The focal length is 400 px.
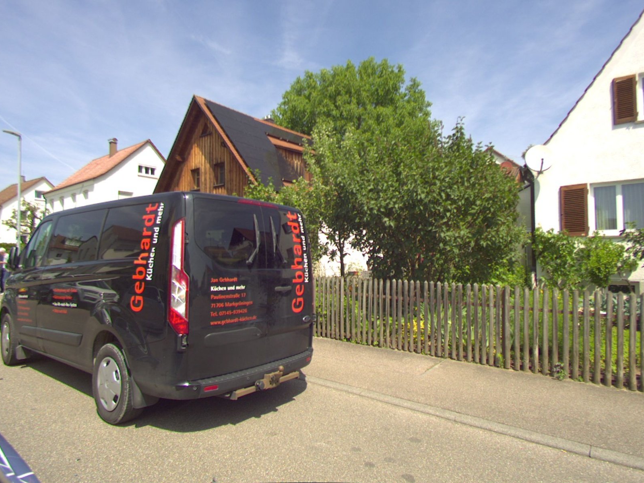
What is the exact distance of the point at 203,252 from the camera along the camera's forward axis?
10.4 ft

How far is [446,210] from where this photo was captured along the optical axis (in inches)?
236

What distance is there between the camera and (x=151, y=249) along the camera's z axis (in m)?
3.11

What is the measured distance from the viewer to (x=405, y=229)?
20.6 ft

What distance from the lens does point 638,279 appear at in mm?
10503

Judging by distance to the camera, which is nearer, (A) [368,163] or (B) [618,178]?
(A) [368,163]

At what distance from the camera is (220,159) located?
20.8 metres

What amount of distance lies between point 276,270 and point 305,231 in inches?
26.1

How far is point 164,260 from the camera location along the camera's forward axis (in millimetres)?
3142

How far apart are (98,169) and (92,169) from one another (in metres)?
2.09

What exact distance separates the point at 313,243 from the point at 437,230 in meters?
2.47

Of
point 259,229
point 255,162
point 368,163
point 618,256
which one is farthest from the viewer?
point 255,162

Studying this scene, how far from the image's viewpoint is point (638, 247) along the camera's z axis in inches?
411

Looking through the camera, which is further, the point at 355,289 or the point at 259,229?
the point at 355,289

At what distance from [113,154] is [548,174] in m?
36.2

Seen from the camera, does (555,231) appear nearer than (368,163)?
No

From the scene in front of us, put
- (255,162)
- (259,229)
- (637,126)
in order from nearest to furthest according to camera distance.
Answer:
(259,229)
(637,126)
(255,162)

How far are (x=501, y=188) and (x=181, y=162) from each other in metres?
20.1

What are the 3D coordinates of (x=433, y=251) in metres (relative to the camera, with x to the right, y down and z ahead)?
(1.74, 0.15, 6.32)

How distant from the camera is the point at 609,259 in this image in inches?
374

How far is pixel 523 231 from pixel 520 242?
0.18 meters

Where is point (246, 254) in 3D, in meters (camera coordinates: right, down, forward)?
(-0.63, 0.10, 3.33)

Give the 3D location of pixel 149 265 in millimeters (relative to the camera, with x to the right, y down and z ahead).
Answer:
(-1369, 188, 3153)
